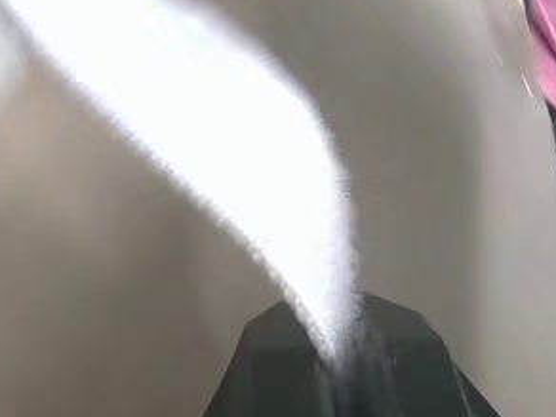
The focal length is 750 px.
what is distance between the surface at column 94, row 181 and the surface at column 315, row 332 7.1 centimeters.
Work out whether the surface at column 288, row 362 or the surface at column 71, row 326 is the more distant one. The surface at column 71, row 326.
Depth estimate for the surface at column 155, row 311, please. 12.5 centimeters.
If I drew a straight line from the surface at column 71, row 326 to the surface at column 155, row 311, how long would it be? 1.6 centimeters.
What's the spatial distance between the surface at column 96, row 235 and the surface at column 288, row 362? 6.6 centimeters.
